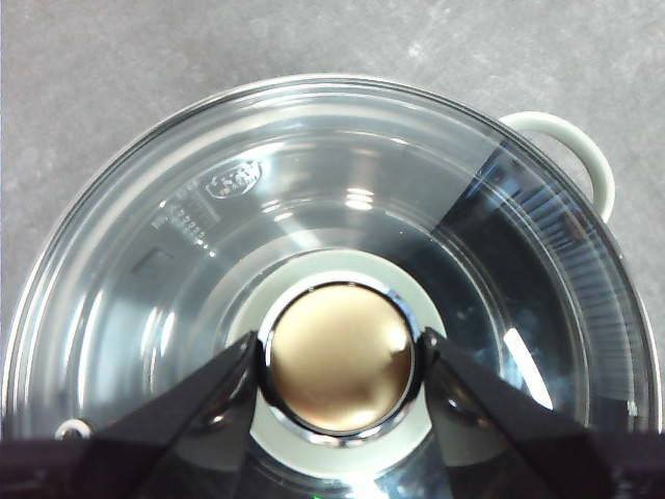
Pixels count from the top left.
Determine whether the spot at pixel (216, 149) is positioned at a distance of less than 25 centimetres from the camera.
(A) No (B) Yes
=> B
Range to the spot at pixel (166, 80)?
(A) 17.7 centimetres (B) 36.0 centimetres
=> B
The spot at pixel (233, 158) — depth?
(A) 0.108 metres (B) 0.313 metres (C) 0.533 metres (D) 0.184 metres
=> D
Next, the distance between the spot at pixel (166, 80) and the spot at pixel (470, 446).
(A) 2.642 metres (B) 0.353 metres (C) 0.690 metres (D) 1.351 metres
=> B
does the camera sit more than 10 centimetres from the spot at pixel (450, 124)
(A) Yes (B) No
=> A
